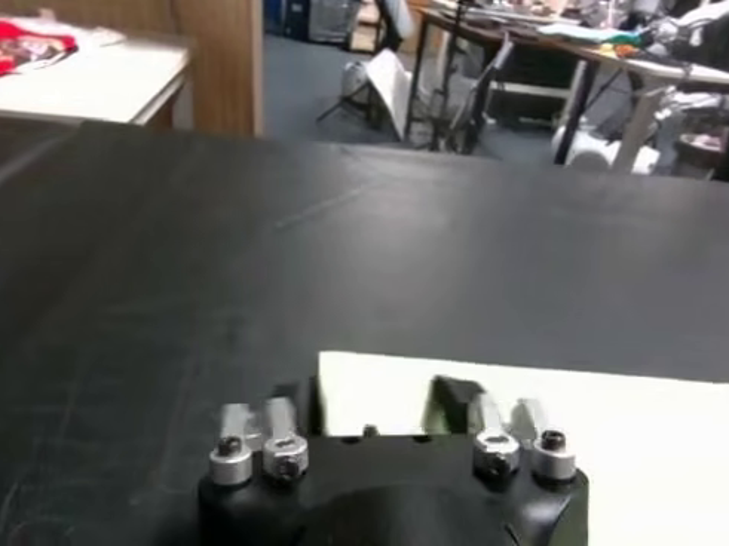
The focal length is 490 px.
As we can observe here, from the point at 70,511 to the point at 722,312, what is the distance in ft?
1.32

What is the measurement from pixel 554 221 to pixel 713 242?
0.15 metres

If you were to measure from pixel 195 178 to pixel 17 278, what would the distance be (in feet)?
0.55

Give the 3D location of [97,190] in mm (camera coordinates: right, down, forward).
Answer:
(-206, -63, 370)

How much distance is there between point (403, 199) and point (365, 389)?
237mm

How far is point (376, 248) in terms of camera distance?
35.4cm

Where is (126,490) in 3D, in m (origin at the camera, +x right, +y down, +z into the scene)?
(-0.089, 0.081, 0.180)

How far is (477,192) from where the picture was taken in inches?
18.29

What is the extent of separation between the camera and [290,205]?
39.1 cm

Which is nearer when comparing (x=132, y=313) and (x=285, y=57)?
(x=132, y=313)

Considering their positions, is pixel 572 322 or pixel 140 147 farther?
pixel 140 147

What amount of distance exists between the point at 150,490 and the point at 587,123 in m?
3.36

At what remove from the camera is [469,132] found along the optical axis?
2.21 meters

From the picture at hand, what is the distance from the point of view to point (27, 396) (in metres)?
0.21

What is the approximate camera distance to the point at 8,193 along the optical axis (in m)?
0.35

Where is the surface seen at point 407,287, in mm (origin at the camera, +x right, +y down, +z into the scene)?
(28, 9, 318)

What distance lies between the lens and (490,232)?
0.40 metres

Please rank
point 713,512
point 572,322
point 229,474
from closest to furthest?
point 229,474 → point 713,512 → point 572,322

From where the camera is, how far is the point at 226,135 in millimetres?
496

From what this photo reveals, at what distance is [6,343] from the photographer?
231mm

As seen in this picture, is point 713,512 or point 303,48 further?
point 303,48

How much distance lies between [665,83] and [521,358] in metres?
1.46

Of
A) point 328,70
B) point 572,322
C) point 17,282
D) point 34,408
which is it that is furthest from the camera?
point 328,70
